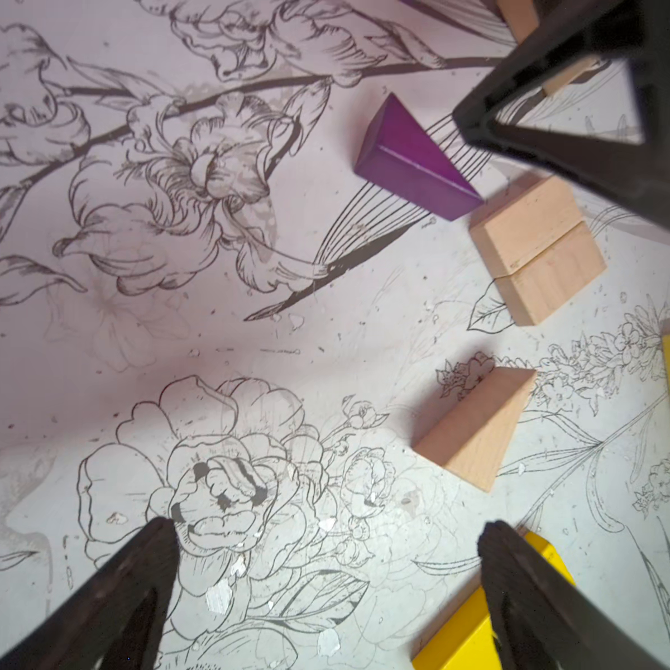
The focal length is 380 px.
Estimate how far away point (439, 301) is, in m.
0.201
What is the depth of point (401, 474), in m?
0.192
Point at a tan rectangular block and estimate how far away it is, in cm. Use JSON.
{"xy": [541, 287], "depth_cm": 20.1}
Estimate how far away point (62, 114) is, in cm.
15.8
